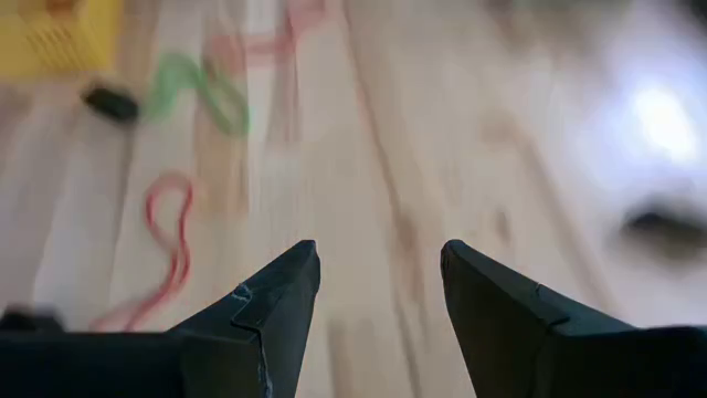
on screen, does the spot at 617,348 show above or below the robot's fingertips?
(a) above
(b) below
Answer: b
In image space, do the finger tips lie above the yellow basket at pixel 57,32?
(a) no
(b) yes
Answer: a
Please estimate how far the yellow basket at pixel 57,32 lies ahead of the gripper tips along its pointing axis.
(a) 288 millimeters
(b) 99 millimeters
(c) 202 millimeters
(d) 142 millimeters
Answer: c
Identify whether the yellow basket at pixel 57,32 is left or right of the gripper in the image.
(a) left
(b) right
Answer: a
